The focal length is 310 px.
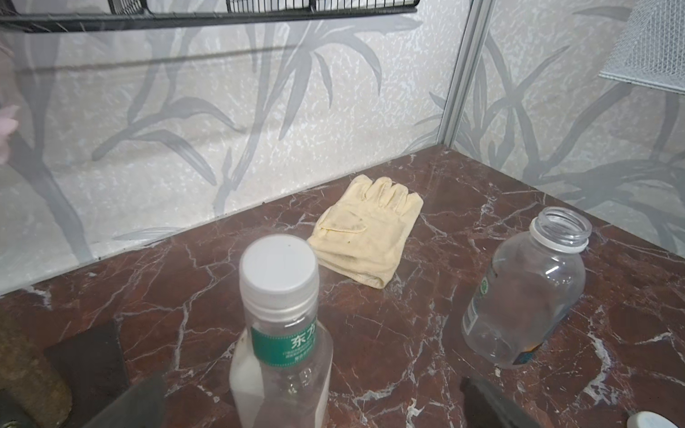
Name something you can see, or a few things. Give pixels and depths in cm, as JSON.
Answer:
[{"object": "capped bottle", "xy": [282, 350], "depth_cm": 15.8}]

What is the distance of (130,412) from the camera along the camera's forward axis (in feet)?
0.24

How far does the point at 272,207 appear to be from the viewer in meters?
0.53

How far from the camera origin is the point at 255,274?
0.14m

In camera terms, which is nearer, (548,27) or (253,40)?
(253,40)

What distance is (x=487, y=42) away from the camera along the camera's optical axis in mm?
715

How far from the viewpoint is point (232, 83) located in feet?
1.48

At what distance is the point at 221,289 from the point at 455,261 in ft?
1.10

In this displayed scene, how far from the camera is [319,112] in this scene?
1.884 ft

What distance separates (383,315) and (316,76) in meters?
0.39

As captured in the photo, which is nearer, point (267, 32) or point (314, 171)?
point (267, 32)

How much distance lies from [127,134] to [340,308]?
1.168 feet

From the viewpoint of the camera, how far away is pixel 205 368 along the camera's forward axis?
0.30 m

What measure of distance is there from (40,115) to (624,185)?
909 mm

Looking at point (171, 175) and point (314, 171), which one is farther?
point (314, 171)

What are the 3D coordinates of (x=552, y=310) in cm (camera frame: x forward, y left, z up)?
(29.3, -18.5, -8.1)

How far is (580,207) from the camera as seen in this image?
26.57 inches

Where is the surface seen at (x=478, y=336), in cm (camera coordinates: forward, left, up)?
(34.3, -14.3, -12.3)
